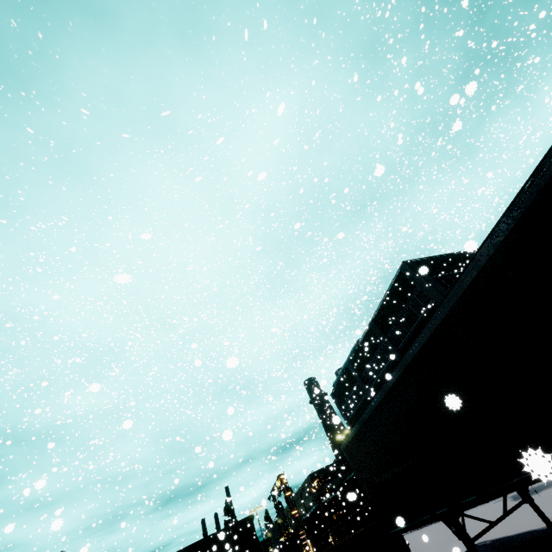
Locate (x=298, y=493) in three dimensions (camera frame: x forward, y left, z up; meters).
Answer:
(59.69, -4.94, -47.10)

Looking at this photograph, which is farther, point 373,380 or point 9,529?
point 373,380

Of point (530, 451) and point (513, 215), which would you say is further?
point (513, 215)

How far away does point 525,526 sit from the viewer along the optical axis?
7793mm

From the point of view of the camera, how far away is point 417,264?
25609 mm

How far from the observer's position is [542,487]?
938 cm

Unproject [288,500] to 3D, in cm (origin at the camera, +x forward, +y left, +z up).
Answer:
(3325, -151, -2707)

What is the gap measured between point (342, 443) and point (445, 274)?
803 inches

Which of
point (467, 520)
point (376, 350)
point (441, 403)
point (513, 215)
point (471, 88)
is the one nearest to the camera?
point (471, 88)

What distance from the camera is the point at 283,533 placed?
254ft

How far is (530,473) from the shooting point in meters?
4.55

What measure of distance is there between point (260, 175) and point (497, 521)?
372 inches

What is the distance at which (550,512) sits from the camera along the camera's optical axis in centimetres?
770

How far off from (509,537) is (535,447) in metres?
6.10

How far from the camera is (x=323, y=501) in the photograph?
49188 mm

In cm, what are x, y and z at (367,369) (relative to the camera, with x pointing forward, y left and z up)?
(3253, -1083, -1103)

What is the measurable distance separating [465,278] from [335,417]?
3.82m

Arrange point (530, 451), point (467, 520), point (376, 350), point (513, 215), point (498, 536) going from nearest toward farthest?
1. point (530, 451)
2. point (513, 215)
3. point (498, 536)
4. point (467, 520)
5. point (376, 350)

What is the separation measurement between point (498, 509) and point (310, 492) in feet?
182

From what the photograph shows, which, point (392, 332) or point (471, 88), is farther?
point (392, 332)

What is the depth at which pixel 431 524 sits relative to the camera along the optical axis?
14188mm

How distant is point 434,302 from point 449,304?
2048 centimetres

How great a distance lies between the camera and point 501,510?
32.7 feet
